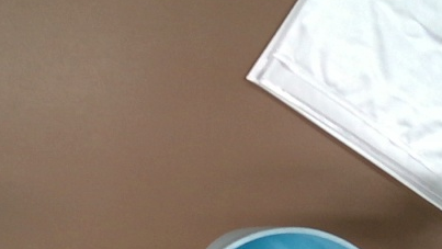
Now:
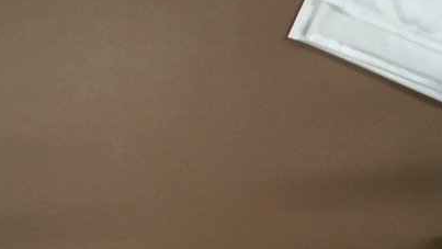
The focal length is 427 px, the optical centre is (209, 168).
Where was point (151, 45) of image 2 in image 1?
[141, 63]
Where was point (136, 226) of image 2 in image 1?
[99, 207]
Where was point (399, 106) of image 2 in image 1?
[316, 143]
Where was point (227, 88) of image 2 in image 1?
[195, 107]
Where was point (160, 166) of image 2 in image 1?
[130, 160]
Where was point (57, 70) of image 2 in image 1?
[57, 67]
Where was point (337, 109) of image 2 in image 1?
[273, 137]
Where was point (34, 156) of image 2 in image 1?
[19, 135]
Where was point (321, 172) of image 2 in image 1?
[255, 183]
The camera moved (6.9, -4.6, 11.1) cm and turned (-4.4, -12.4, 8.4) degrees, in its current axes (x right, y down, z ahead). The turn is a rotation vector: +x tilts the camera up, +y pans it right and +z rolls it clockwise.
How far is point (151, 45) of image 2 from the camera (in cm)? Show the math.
In image 1: (141, 63)
Lens distortion: small
Corrected for the turn = (141, 63) rotated by (4.4, 12.4, -8.4) degrees = (216, 34)
Disparity in x = 216 - 151 = 65 px
Pixels from centre = 216 - 209 = 7 px
Depth = (focal length * move right - pixels from centre * move ahead) / disparity = (427 * 6.9 - 7 * 11.1) / 65 = (2946.3 - 77.7) / 65 = 2868.6 / 65 = 44.1 cm
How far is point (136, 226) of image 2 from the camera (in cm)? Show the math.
In image 1: (99, 207)
Lens distortion: small
Corrected for the turn = (99, 207) rotated by (4.4, 12.4, -8.4) degrees = (198, 182)
Disparity in x = 198 - 136 = 62 px
Pixels from centre = 198 - 209 = -11 px
Depth = (focal length * move right - pixels from centre * move ahead) / disparity = (427 * 6.9 - (-11) * 11.1) / 62 = (2946.3 - (-122.1)) / 62 = 3068.4 / 62 = 49.5 cm
